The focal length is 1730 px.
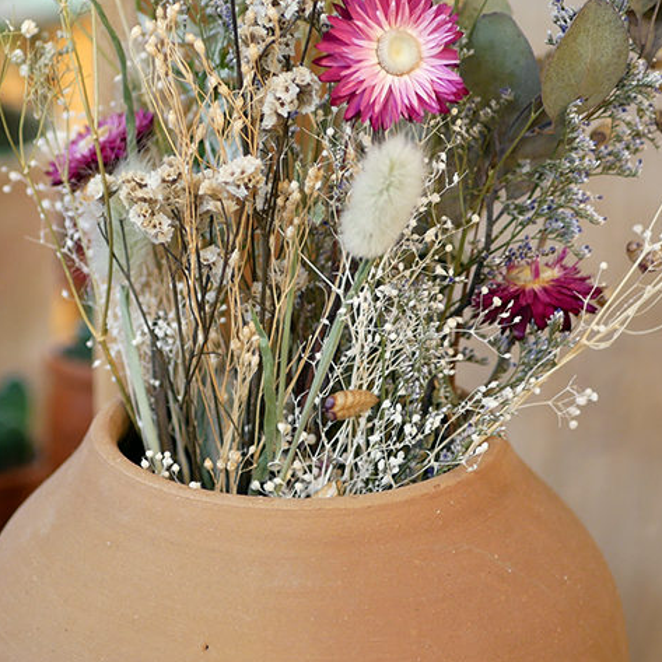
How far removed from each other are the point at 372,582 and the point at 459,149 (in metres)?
0.19

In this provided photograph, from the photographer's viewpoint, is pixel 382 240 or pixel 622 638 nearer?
pixel 382 240

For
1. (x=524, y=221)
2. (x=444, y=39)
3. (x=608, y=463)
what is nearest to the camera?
(x=444, y=39)

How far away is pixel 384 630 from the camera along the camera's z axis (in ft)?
2.24

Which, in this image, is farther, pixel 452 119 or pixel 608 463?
pixel 608 463

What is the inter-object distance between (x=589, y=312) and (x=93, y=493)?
227 millimetres

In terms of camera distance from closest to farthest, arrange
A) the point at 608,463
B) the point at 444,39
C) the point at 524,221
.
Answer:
1. the point at 444,39
2. the point at 524,221
3. the point at 608,463

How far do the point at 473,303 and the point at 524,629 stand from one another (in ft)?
0.48

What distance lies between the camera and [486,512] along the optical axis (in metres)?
0.73

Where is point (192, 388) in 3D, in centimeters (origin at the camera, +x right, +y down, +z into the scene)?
(-6, 3, 78)

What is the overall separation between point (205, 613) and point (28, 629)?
0.27ft

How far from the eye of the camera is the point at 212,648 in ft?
2.22

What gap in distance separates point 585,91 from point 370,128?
88 millimetres

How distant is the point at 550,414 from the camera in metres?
1.00

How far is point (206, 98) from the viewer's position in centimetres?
72

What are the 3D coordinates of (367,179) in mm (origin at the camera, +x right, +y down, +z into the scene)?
(14, -56, 641)

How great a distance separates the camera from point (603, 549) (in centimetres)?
100

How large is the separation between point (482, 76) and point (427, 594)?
0.70 ft

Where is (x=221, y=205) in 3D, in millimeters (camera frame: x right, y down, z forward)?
(-44, -51, 700)

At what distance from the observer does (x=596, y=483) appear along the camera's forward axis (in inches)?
39.0

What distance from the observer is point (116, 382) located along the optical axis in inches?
31.6

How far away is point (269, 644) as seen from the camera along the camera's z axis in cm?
67

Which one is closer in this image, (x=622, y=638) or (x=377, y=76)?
(x=377, y=76)
